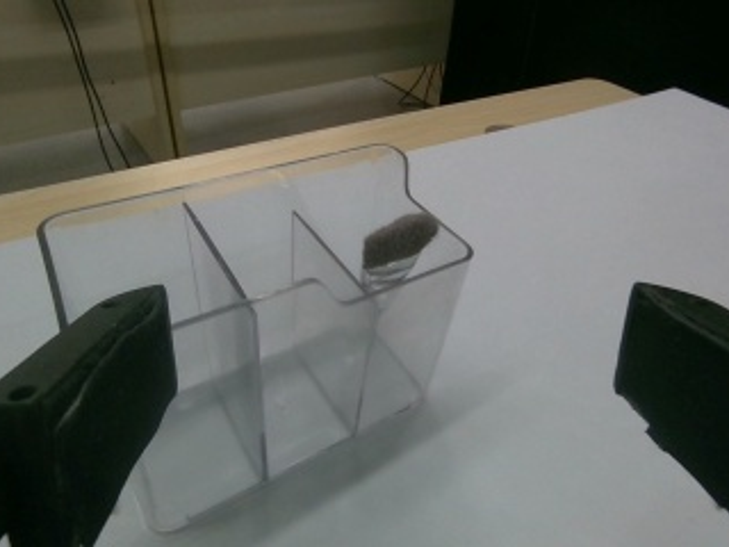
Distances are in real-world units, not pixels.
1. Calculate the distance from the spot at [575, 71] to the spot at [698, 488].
approximately 131.3 centimetres
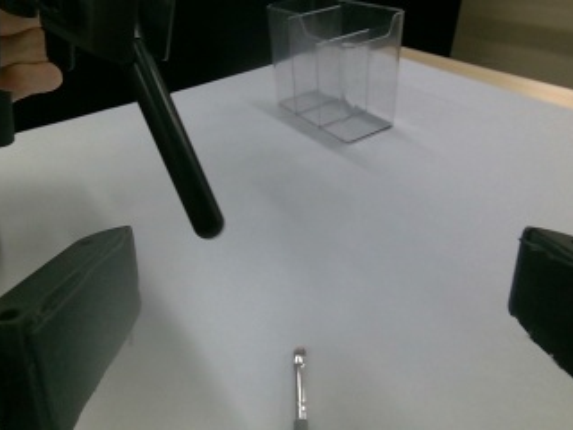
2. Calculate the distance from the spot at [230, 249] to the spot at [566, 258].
approximately 20.3 centimetres
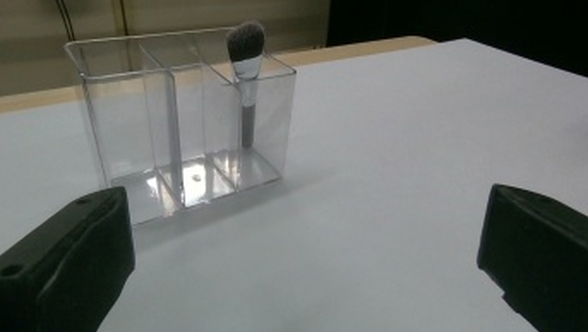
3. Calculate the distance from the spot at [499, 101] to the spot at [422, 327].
approximately 36.2 centimetres
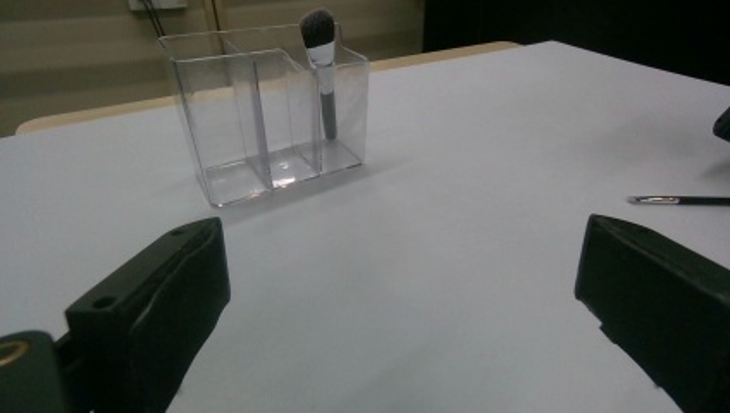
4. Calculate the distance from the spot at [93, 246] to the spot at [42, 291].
approximately 3.6 centimetres
